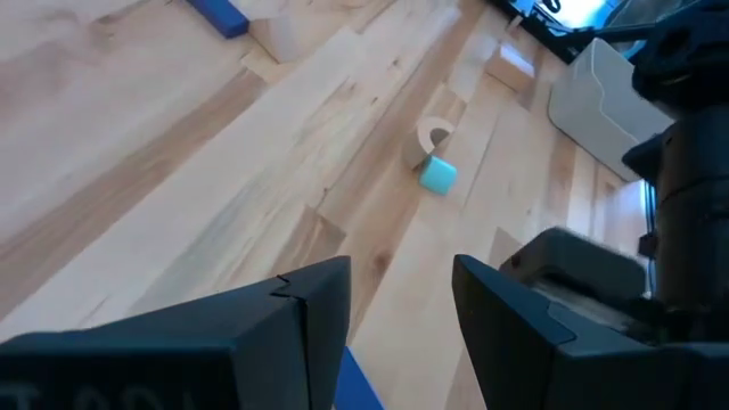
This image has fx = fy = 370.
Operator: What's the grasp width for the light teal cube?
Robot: approx. 0.034 m
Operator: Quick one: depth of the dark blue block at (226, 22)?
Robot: approx. 0.335 m
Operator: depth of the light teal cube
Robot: approx. 0.363 m
